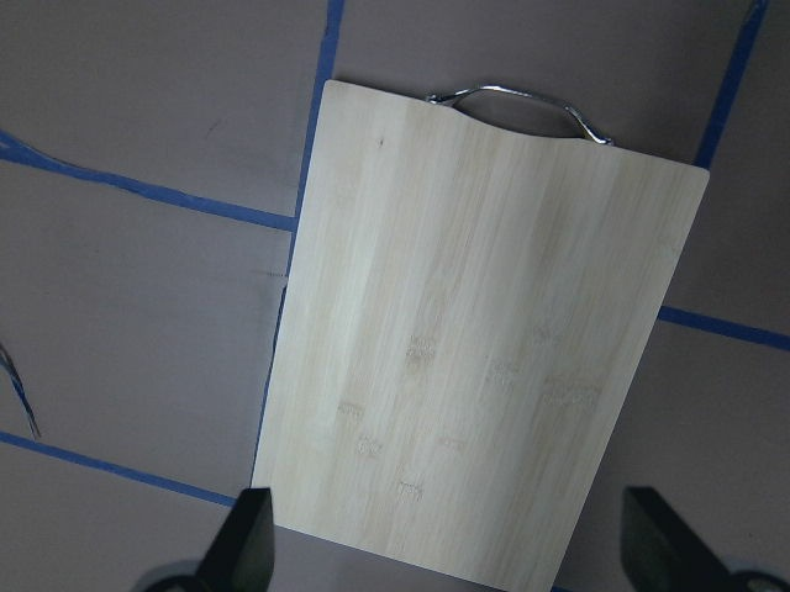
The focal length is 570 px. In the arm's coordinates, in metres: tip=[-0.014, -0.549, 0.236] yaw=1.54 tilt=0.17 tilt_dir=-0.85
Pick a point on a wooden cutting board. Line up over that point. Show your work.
Wooden cutting board: pixel (482, 274)
Where the gripper would land: (461, 304)
Offset right in the image ≈ 0.012 m
Offset up in the image ≈ 0.020 m
Image right, in the arm's axes = (cos(yaw), sin(yaw)) = (cos(1.54), sin(1.54)) = (0.031, 1.000)
Image up, in the arm's axes = (-sin(yaw), cos(yaw)) = (-1.000, 0.031)
Move = offset right × image right + offset up × image up = 0.012 × (0.031, 1.000) + 0.020 × (-1.000, 0.031) = (-0.020, 0.013) m
Goal = tip + move = (-0.014, -0.549) + (-0.020, 0.013) = (-0.034, -0.536) m
Distance to move = √((-0.020)² + 0.013²) = 0.024 m
Lined up already (within 0.02 m)? 0.024 ≥ 0.02, so no
